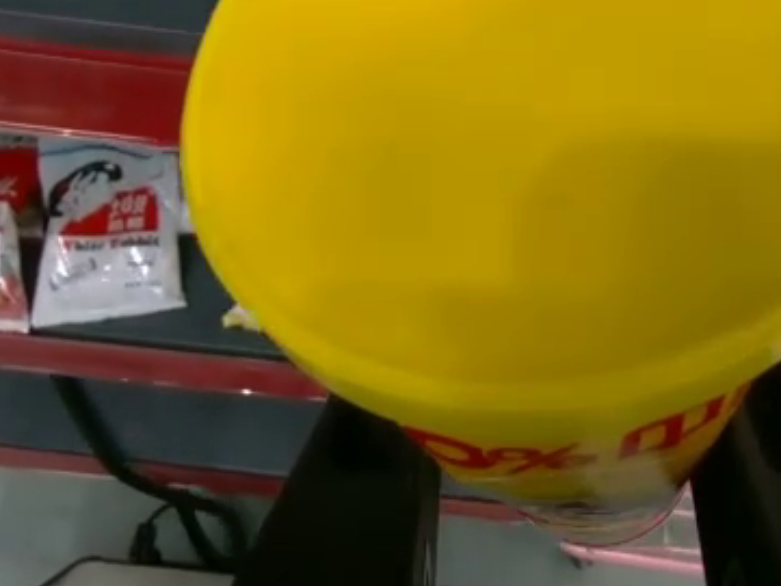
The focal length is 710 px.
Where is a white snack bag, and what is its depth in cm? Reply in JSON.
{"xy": [107, 273], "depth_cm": 64.6}
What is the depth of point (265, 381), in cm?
67.2
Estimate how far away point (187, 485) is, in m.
1.034
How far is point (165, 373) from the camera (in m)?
0.673
